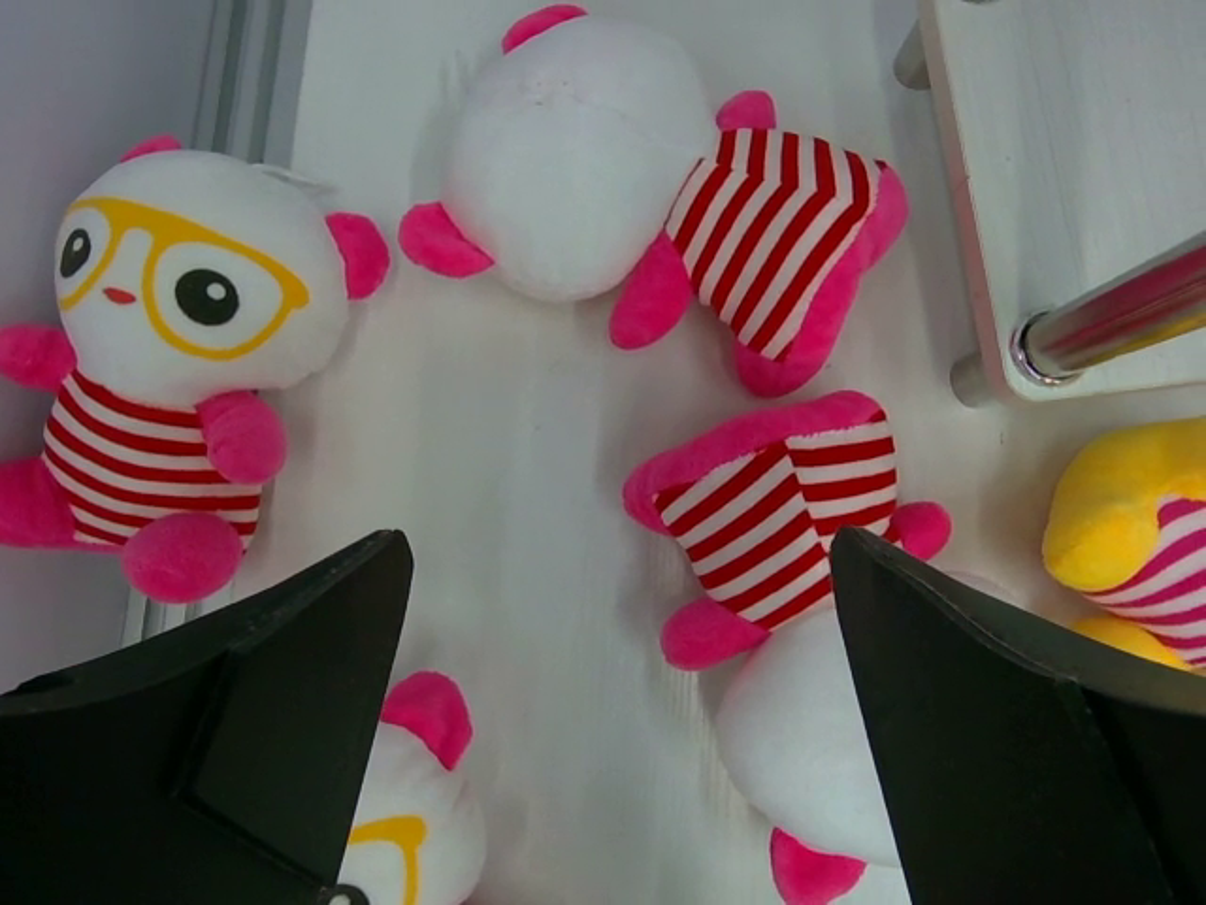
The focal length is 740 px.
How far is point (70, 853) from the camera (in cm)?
6.3
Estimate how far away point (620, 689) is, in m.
0.330
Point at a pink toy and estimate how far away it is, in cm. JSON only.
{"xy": [208, 281], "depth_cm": 27.3}
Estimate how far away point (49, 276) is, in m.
0.317
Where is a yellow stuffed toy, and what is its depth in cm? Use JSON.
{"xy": [1124, 542], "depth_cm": 26.7}
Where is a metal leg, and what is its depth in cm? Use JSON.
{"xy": [911, 66], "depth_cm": 34.6}
